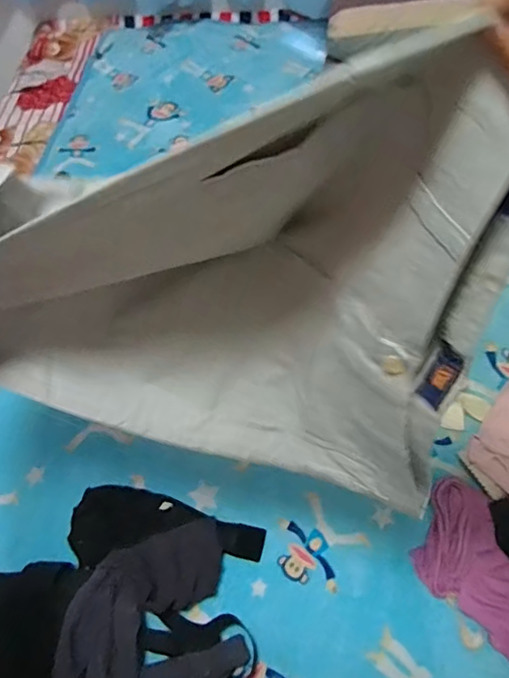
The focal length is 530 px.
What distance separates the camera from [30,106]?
5.407 feet

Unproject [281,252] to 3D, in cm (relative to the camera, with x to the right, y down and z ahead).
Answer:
(2.6, -8.5, 52.1)

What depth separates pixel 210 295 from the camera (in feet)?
1.87

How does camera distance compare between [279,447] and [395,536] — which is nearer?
[279,447]

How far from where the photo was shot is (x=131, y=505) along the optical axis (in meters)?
0.92

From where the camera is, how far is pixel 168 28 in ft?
5.95

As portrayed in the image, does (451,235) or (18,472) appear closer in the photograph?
(451,235)

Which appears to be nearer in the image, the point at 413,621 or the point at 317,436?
the point at 317,436

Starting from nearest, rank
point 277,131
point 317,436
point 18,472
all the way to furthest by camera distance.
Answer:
point 277,131 → point 317,436 → point 18,472

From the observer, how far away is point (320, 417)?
0.55 metres

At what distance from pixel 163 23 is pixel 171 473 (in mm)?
1592

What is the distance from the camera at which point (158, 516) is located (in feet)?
2.98

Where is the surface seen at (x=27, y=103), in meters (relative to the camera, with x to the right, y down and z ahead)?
(-0.703, -0.732, 1.648)

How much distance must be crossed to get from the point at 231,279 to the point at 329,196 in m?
0.15

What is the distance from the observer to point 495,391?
1061 mm

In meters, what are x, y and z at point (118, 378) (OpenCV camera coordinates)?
(-0.152, 0.044, 0.591)

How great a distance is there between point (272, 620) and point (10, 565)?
465 millimetres

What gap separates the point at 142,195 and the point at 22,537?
2.699 feet

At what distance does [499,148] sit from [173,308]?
0.39 metres

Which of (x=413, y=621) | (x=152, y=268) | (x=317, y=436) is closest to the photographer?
(x=152, y=268)

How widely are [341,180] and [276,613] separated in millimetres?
735

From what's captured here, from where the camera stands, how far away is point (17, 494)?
97.6 centimetres

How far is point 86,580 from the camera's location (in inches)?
33.33
